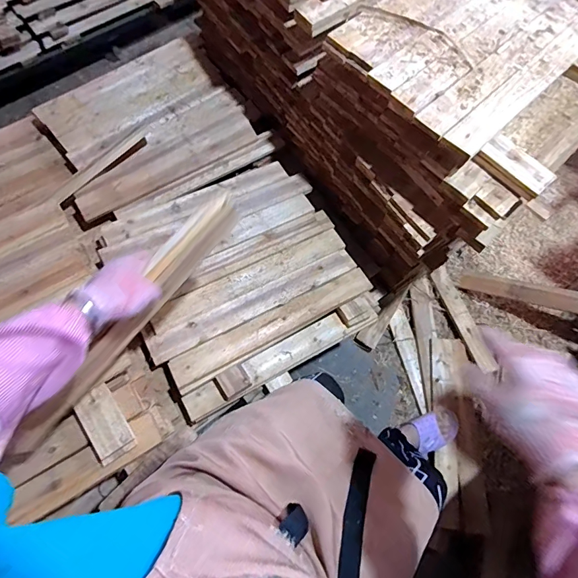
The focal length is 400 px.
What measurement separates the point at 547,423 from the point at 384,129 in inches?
25.18

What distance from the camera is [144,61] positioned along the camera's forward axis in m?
1.173

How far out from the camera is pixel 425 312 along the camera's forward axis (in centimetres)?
124.4

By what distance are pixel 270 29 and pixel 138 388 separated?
0.852 metres

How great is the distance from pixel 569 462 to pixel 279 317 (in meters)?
0.606

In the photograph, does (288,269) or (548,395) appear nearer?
(548,395)

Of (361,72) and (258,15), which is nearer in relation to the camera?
(361,72)

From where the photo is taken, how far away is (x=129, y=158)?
1.023 m

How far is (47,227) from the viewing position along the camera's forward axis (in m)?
0.752

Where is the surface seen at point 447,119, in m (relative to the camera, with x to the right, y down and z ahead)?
(0.286, -0.306, 0.722)

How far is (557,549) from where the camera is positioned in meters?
0.338

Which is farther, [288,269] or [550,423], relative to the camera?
[288,269]

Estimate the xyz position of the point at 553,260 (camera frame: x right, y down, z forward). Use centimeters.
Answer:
(89.5, -9.7, 134.9)

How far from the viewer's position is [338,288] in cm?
94.7

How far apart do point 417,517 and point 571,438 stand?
34.8 centimetres

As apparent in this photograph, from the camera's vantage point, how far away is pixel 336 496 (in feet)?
2.022

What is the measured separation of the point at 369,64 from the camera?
0.774m

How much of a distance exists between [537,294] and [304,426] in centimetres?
89.9

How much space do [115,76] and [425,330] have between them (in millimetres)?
1180

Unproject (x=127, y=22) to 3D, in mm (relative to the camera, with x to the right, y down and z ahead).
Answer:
(-586, -969, 1451)

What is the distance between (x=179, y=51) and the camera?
117.7 cm

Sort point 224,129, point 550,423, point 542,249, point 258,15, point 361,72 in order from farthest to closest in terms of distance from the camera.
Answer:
point 542,249, point 224,129, point 258,15, point 361,72, point 550,423

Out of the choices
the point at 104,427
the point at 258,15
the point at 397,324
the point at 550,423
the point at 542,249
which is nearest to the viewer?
the point at 550,423
